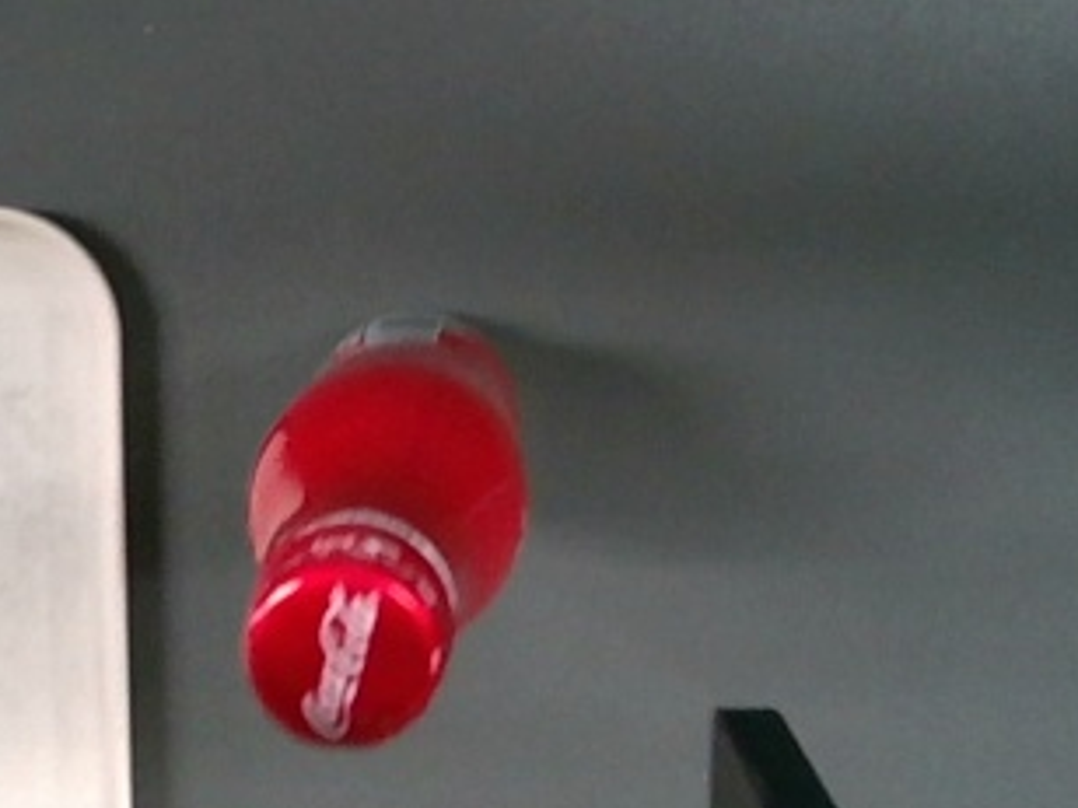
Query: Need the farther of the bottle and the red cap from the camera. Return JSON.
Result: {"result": "bottle"}
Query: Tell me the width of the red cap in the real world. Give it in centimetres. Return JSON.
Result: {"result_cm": 3}
